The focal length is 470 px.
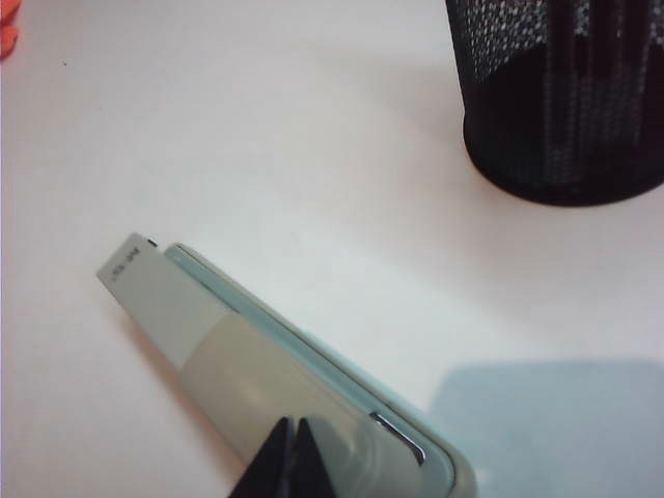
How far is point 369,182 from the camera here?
19.7 cm

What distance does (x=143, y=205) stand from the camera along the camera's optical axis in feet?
0.800

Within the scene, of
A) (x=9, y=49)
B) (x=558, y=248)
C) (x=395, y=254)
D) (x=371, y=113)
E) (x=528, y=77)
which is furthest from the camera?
(x=9, y=49)

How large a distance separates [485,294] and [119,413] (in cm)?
14.8

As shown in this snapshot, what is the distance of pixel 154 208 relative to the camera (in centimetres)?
24.0

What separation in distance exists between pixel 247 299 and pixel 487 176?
4.14 inches

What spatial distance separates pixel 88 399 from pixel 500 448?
163 millimetres

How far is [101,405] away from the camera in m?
0.194

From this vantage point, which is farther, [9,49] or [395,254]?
[9,49]

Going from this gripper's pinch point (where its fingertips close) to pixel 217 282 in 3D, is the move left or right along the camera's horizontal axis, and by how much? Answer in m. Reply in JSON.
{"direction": "left", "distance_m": 0.042}

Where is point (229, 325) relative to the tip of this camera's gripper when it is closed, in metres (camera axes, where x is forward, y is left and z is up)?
(0.039, 0.022, 0.015)

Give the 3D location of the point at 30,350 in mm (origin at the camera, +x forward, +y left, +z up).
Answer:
(224, 145, -49)

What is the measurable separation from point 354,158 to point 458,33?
0.262ft

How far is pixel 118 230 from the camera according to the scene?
242mm

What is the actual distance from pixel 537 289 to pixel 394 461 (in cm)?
7.5

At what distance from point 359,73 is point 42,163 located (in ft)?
0.696

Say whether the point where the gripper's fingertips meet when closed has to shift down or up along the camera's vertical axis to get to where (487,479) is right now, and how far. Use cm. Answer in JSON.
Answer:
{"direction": "down", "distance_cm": 2.8}

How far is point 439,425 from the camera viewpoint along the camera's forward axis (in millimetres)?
143

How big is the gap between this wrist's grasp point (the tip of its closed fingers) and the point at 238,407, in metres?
0.027

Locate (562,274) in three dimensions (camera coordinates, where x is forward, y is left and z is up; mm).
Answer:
(151, -72, -9)

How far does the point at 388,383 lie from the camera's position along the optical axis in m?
0.155

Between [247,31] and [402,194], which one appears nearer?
[402,194]

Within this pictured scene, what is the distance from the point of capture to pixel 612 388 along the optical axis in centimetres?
13.1

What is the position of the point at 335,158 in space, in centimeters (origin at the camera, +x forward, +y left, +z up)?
(21.1, 0.1, 4.0)

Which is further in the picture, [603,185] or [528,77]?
[603,185]

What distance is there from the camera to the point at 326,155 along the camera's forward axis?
213 mm

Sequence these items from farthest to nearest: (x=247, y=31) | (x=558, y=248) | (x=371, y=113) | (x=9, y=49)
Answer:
(x=9, y=49), (x=247, y=31), (x=371, y=113), (x=558, y=248)
